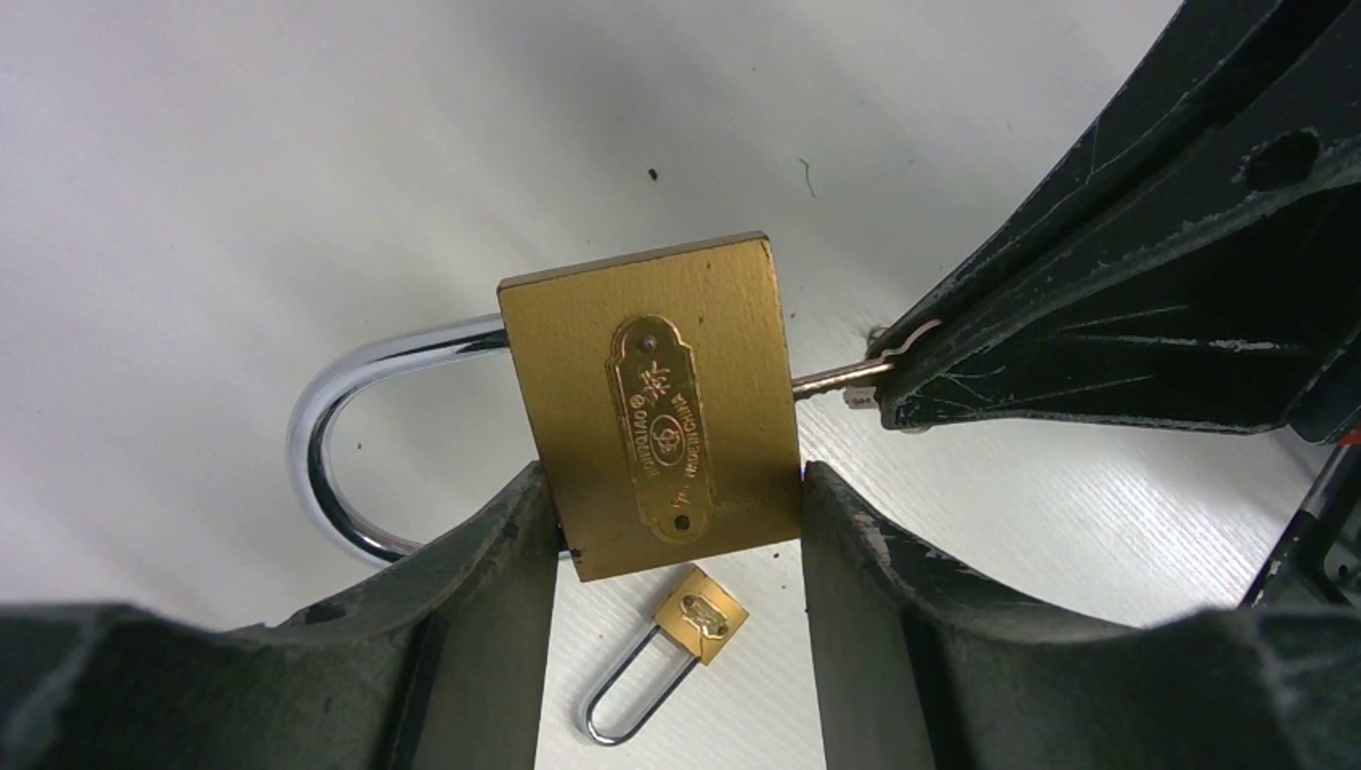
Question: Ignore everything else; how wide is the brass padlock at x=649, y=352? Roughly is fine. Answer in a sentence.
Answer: It's about 49 mm across.

